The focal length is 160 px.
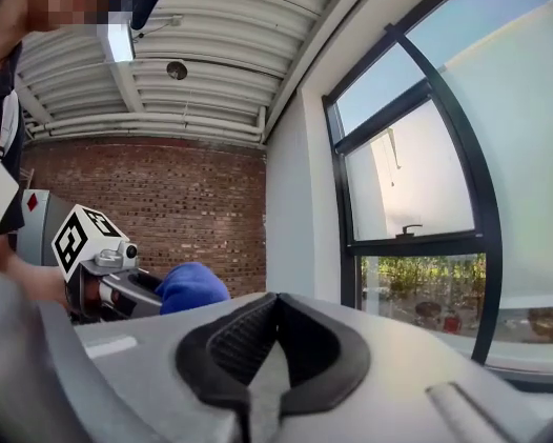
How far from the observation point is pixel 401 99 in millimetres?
668

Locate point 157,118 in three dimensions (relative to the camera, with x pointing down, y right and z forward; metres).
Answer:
(-1.179, -1.392, 1.393)

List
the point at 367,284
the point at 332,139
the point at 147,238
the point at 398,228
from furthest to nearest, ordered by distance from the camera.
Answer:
the point at 147,238 > the point at 332,139 > the point at 367,284 > the point at 398,228

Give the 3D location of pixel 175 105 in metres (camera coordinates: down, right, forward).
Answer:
(-1.506, -1.346, 1.602)

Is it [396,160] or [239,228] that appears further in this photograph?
[239,228]

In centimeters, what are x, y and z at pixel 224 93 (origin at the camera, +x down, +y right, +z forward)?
(-155.2, -64.4, 156.3)

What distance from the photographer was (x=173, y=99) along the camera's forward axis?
1477 mm

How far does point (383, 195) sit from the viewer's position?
3.027 ft

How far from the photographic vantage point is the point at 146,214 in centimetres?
164.0

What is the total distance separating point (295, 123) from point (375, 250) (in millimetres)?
1355

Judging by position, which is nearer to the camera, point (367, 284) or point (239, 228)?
point (367, 284)

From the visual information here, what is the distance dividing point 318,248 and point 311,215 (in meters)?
0.246

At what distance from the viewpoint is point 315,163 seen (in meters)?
1.195

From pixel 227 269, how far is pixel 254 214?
0.812m

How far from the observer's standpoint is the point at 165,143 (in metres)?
1.804

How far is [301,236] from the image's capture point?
1.264 metres

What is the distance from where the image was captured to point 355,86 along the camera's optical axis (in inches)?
41.35

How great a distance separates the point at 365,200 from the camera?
1.061 m

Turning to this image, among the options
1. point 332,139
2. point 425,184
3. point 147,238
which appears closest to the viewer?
point 425,184

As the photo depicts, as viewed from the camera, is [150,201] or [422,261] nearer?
[422,261]

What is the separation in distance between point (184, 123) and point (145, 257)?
5.548 ft

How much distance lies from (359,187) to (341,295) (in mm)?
838

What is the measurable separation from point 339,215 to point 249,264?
1.333m
